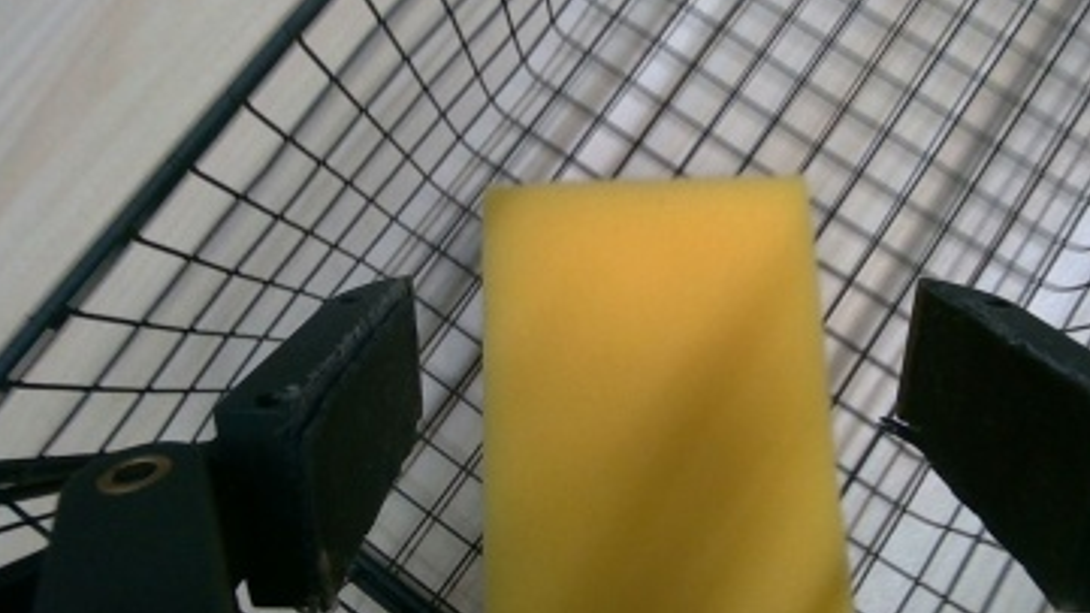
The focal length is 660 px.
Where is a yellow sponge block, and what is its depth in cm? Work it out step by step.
Pixel: (662, 529)
Edges: (487, 407), (828, 407)
Apparent size = 828 − 487 = 341 px
True size ≈ 6.4 cm
Depth = focal length × true size ÷ apparent size = 660 × 6.4 ÷ 341 = 12.4 cm
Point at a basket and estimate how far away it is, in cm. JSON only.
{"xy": [970, 64], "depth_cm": 17.3}
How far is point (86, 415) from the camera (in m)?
0.16
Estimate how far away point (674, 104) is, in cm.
17.2
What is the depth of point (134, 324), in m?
0.10
